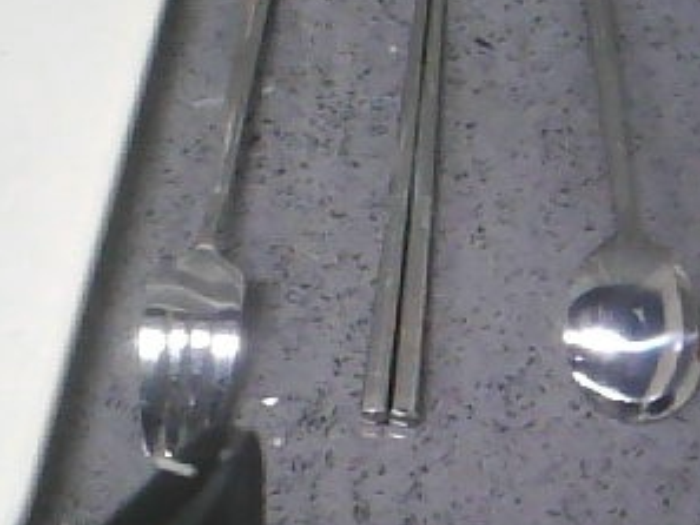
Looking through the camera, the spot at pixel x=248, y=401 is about 0.295 metres away.
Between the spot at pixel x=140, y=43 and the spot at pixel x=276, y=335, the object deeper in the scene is the spot at pixel x=140, y=43.
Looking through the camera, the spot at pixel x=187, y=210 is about 0.325 metres away.
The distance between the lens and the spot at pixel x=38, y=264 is 0.315 metres.
